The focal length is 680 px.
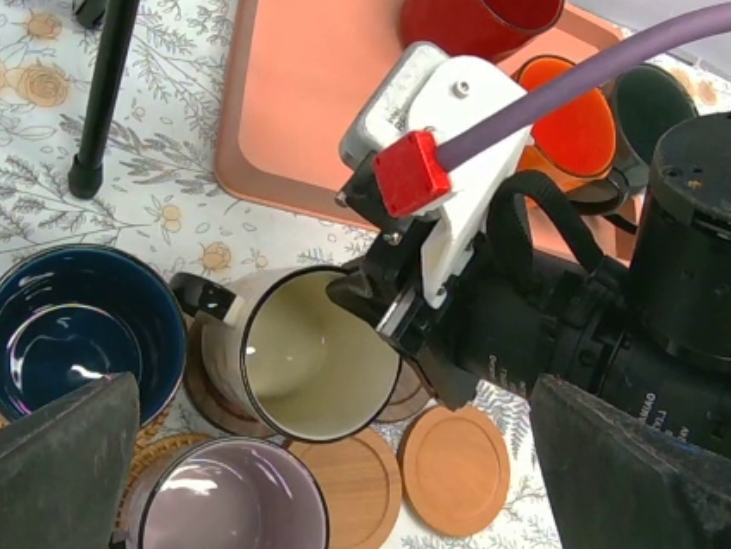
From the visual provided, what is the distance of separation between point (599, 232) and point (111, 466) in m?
0.51

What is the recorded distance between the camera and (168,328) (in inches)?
12.48

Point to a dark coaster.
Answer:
(212, 394)

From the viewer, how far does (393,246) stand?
25.0cm

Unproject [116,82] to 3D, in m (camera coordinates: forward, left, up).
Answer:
(0.327, 0.121, 0.093)

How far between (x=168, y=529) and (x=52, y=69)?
277 millimetres

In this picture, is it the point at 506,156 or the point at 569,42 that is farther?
the point at 569,42

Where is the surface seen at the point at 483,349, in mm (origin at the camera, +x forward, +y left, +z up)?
(256, -44, -29)

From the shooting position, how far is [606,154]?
1.533ft

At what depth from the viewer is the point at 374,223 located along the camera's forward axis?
214 mm

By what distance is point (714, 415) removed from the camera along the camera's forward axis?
207 millimetres

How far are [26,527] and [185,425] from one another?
0.30 meters

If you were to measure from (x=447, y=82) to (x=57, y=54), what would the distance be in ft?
0.98

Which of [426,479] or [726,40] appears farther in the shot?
[726,40]

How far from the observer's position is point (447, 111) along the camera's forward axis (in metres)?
0.21

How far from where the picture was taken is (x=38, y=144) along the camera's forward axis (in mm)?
389

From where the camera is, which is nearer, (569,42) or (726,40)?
(569,42)

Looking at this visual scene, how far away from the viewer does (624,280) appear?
22.0cm
